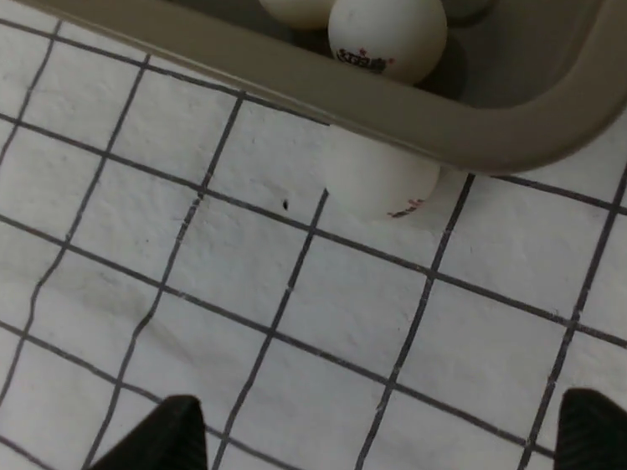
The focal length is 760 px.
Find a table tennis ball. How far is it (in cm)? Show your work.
Position in the image: (387, 18)
Endpoints: (335, 2), (445, 41)
Apparent size = sqrt((445 - 335)^2 + (41 - 2)^2) = 117 px
Physical size ≈ 3.7 cm
Depth = focal length * physical size / apparent size = 760 * 3.7 / 117 = 24.0 cm
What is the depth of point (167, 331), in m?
0.279
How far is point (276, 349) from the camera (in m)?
0.266
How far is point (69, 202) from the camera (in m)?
0.303
